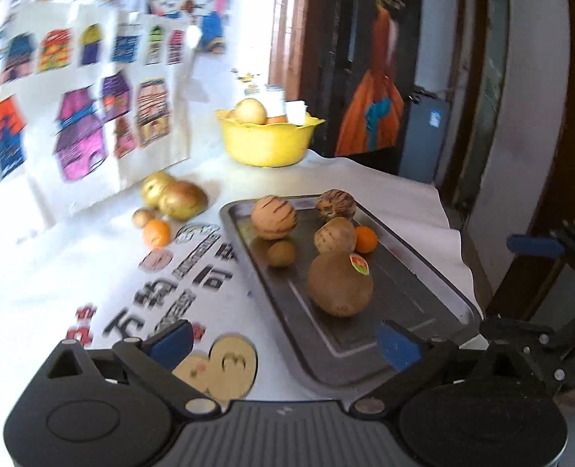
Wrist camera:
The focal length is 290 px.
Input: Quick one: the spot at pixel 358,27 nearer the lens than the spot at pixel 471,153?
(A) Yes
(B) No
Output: (A) Yes
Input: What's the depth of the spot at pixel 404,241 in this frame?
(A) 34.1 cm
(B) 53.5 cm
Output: (A) 34.1 cm
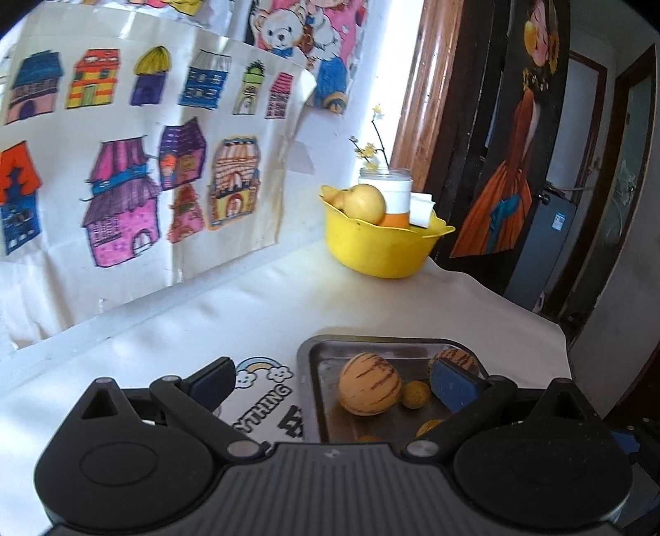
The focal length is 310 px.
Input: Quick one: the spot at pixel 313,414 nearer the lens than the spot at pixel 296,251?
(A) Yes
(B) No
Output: (A) Yes
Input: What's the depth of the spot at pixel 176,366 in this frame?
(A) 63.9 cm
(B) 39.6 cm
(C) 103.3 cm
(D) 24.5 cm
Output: (D) 24.5 cm
